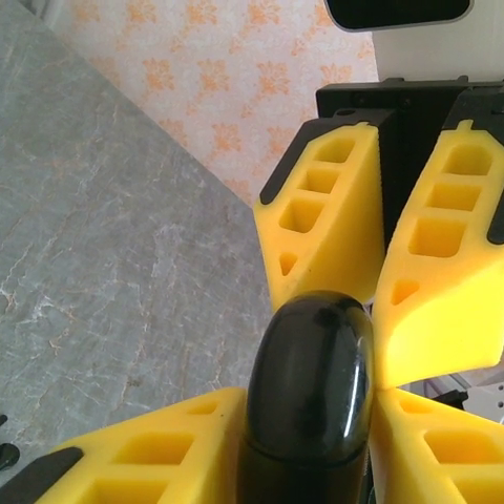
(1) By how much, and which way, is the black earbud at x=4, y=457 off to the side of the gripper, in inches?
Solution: 8 inches left
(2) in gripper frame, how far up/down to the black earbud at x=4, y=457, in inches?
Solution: 7 inches down
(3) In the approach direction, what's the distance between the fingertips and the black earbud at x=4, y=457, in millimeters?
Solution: 111 millimeters
